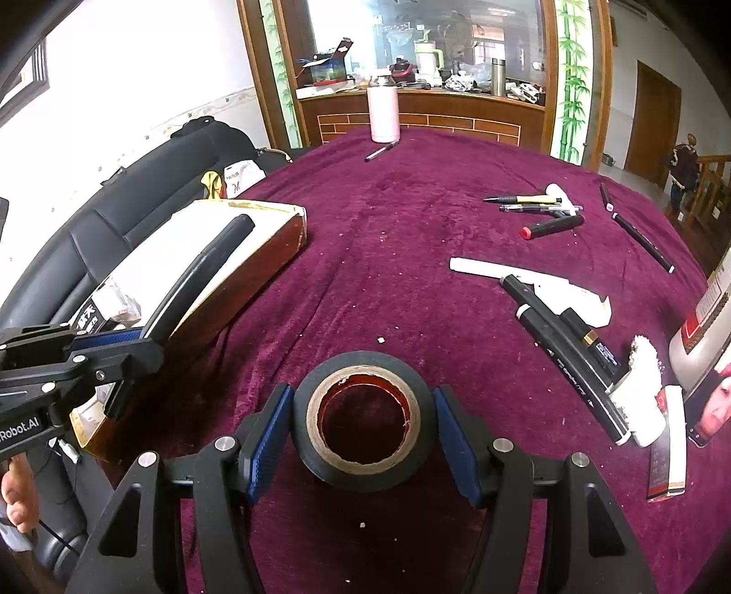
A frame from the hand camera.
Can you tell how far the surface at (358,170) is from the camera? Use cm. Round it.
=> 45 centimeters
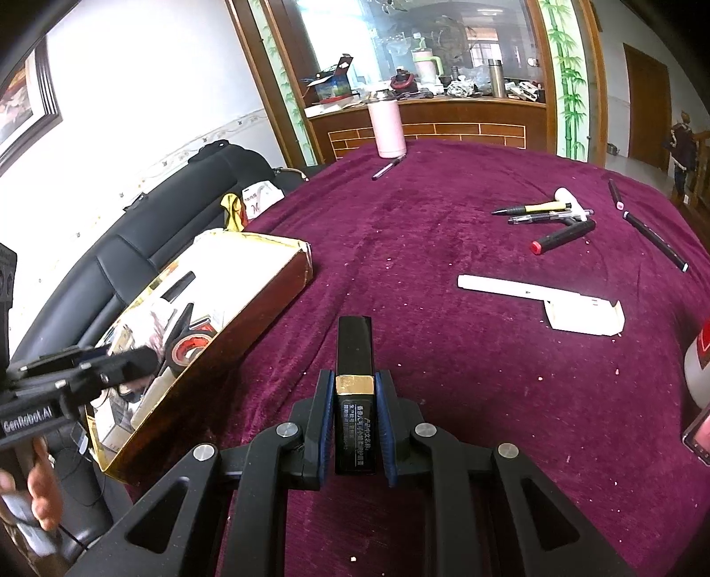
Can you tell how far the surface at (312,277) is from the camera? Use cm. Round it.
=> 30 centimeters
